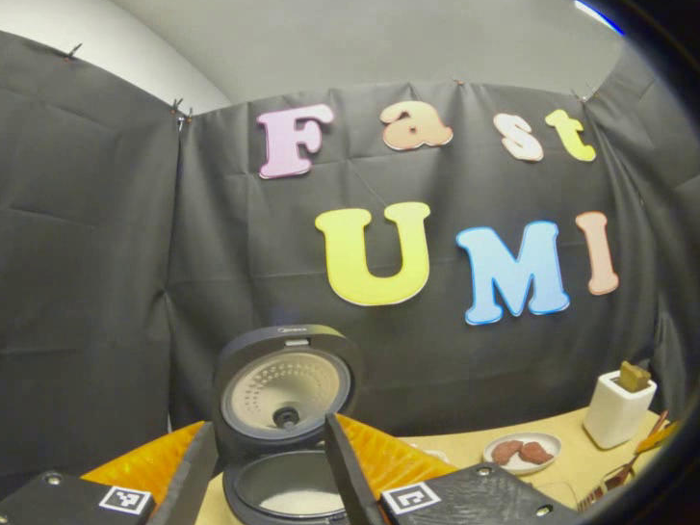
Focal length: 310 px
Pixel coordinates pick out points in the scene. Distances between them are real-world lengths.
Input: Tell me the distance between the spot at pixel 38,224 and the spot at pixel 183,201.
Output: 58.5 cm
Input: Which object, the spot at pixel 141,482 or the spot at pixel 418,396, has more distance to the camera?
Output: The spot at pixel 418,396
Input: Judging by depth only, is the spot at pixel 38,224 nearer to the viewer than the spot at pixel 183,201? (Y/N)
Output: Y
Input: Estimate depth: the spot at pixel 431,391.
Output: 84.9 cm
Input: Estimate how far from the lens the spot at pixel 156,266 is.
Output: 91.6 cm
